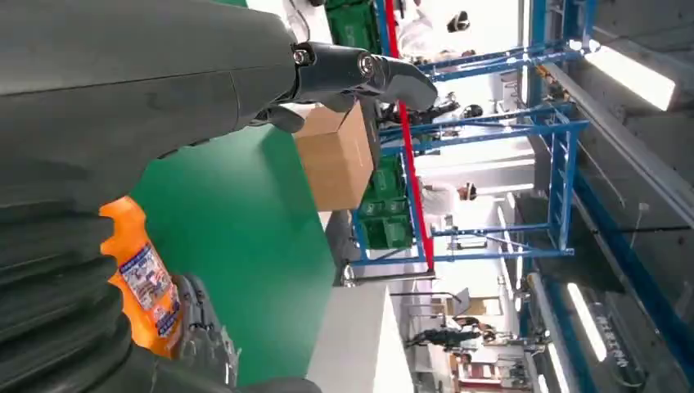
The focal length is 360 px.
**Question:** Give me the depth of pixel (373, 35). I need it in m. Round it.
**Answer:** 2.2 m.

**Question:** What distance is pixel (373, 40) from the camera at? I need it in m. Round it.
**Answer:** 2.3 m.

